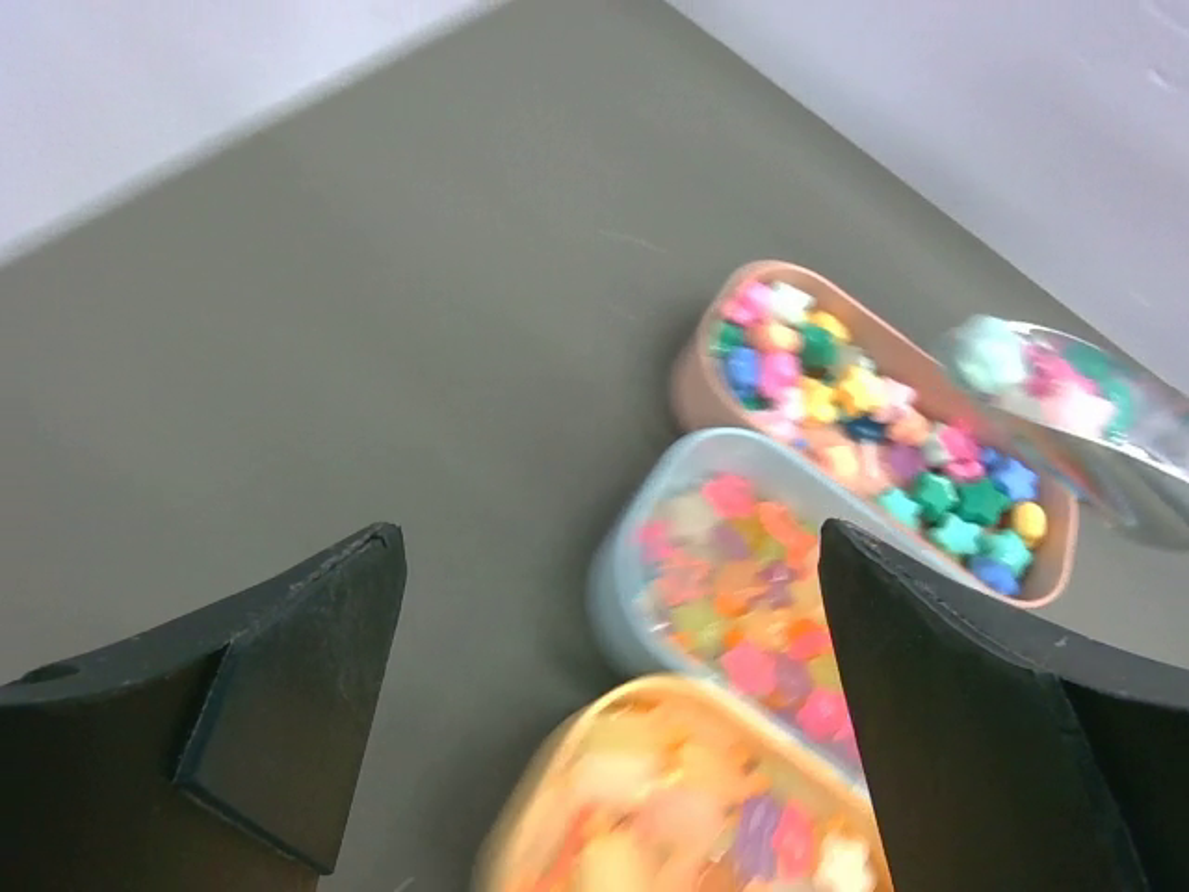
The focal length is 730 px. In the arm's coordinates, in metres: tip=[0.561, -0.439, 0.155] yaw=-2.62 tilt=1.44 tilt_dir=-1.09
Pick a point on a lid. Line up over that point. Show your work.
Lid: at (1080, 409)
Where the gripper would land: (501, 681)
Offset right in the image ≈ 0.170 m
Offset up in the image ≈ 0.077 m
Image right, in the arm's axes = (cos(yaw), sin(yaw)) = (cos(-2.62), sin(-2.62)) = (-0.867, -0.498)
Image up, in the arm's axes = (-sin(yaw), cos(yaw)) = (0.498, -0.867)
Move = offset right × image right + offset up × image up = 0.170 × (-0.867, -0.498) + 0.077 × (0.498, -0.867) = (-0.109, -0.151) m
New position = tip + move = (0.561, -0.439) + (-0.109, -0.151) = (0.452, -0.590) m
Length of the move = √((-0.109)² + (-0.151)²) = 0.186 m
Lined up to begin with (within 0.02 m)? 0.186 ≥ 0.02, so no
